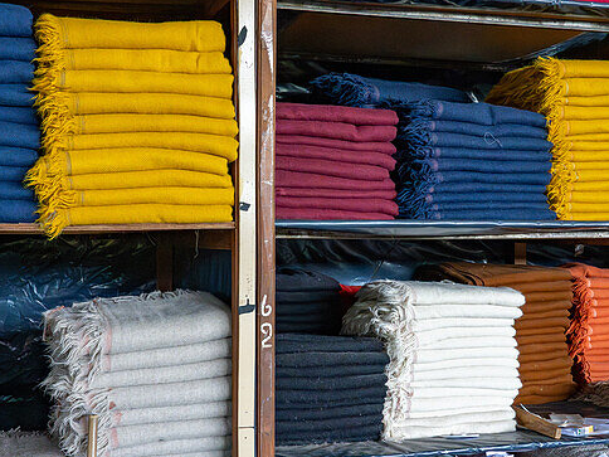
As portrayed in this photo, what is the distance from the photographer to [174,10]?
2.31 meters

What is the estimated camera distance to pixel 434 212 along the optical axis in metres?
2.29

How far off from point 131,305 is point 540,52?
167cm

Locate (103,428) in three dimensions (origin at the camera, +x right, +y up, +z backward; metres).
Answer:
(-0.47, -0.47, -1.89)

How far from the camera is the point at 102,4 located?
222 cm

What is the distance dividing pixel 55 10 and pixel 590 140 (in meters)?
1.58

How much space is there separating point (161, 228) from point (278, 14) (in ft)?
2.65

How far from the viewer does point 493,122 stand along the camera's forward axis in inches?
92.3

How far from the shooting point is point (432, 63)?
9.80 ft

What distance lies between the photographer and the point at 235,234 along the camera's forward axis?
1.96 meters

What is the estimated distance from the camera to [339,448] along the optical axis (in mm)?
2151

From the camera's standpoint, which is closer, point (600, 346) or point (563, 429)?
point (563, 429)

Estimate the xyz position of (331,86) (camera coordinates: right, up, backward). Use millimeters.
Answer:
(77, 414, -2410)

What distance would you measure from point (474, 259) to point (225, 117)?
56.2 inches

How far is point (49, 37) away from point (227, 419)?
1.00 m

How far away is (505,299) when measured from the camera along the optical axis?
2.34 metres

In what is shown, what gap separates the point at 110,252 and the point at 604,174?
5.10ft

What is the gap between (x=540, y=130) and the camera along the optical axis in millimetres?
2409

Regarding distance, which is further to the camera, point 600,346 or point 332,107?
point 600,346

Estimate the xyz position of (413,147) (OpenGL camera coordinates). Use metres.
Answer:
(0.30, 0.22, -2.32)
